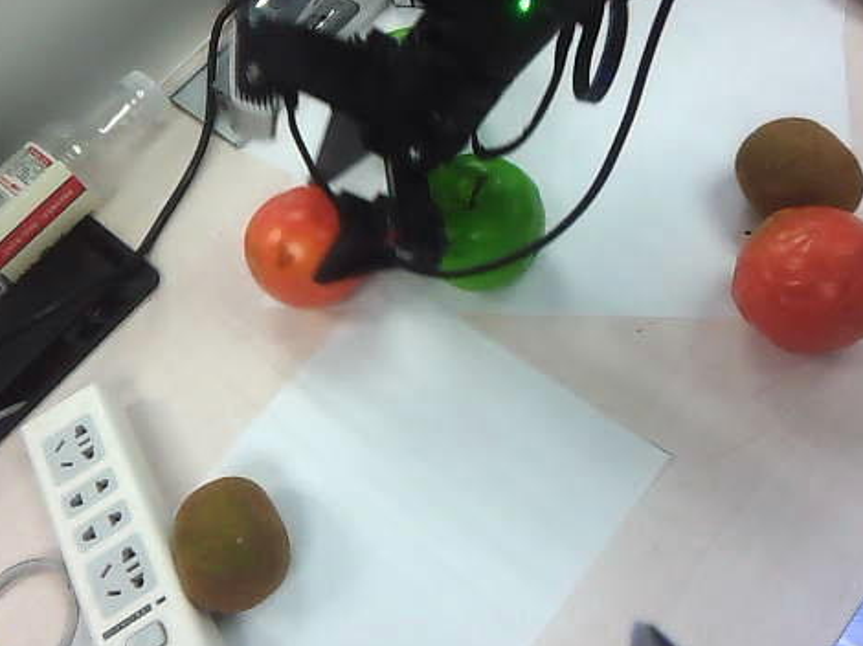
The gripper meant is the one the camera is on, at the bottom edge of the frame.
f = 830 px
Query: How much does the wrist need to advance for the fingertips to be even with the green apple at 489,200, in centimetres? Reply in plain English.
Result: That'd be 38.0 centimetres.
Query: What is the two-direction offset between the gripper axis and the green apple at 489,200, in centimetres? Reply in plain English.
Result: Go 6.5 centimetres right and 9.9 centimetres down.
